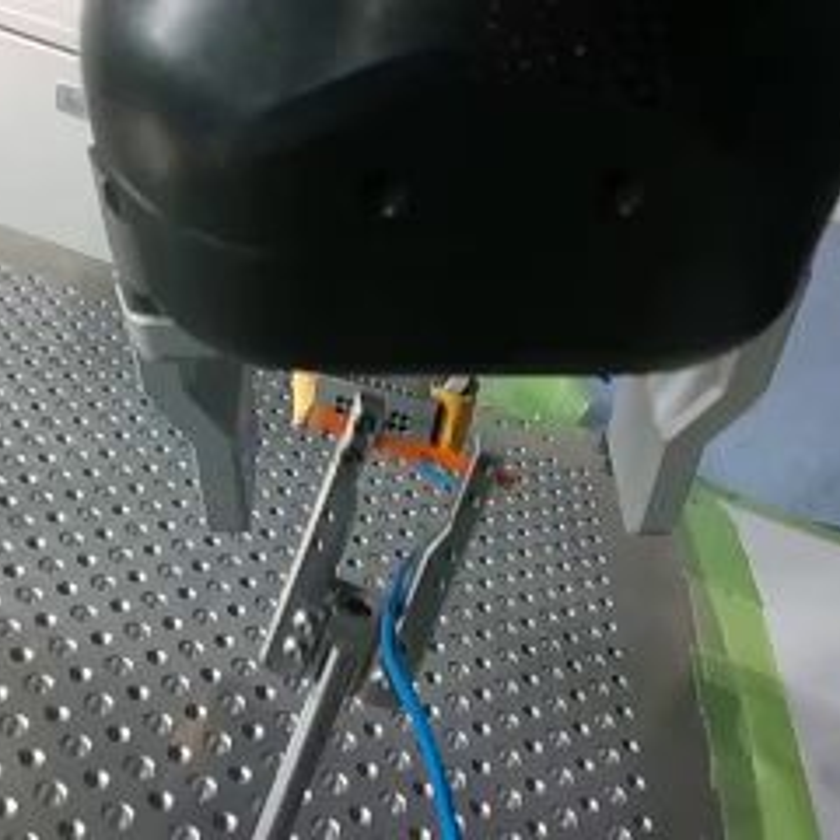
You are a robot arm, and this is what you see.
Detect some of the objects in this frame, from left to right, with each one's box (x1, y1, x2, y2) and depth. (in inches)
metal post: [256, 648, 360, 840], 9.2 in
metal clamp holder: [256, 392, 497, 840], 8.6 in
green tape: [480, 378, 592, 427], 27.8 in
green tape: [682, 486, 819, 840], 16.4 in

